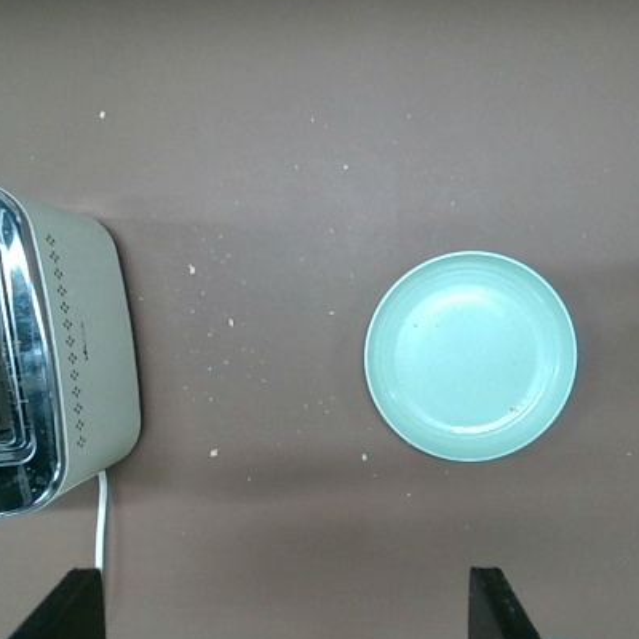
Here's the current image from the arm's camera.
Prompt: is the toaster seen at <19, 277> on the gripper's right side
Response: No.

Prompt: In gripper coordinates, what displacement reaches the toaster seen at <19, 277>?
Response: Left by 8.3 in / up by 3.5 in / forward by 11.2 in.

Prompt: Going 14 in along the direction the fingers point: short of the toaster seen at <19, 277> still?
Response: No.

